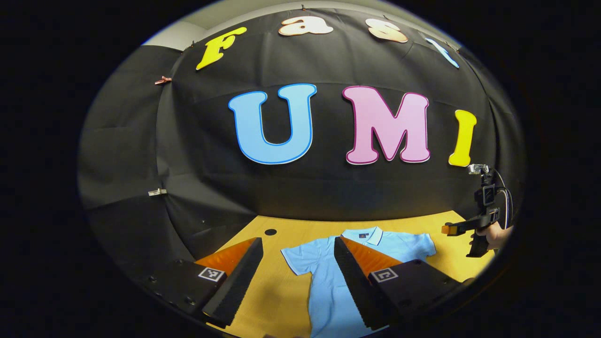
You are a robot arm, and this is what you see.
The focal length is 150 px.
What depth would a depth sensor at the camera report for the black cloth wall at (211, 164)? (Unit: cm) Tell me briefly. 60.0cm, roughly.
What depth would a depth sensor at the camera report for the point at (272, 95)? (Unit: cm) Tell me briefly. 45.9cm, roughly.
What depth would a depth sensor at the camera report for the point at (269, 92)? (Unit: cm) Tell me briefly. 45.5cm, roughly.
What depth would a depth sensor at the camera report for the point at (392, 180)? (Unit: cm) Tell me briefly. 49.3cm, roughly.
What depth would a depth sensor at the camera report for the point at (317, 131)? (Unit: cm) Tell me briefly. 48.3cm, roughly.
What depth would a depth sensor at the camera report for the point at (269, 204)? (Unit: cm) Tell me briefly. 64.1cm, roughly.
Need depth of the point at (239, 177) from the camera. (Unit: cm) Tell me briefly. It's roughly 60.3cm from the lens.
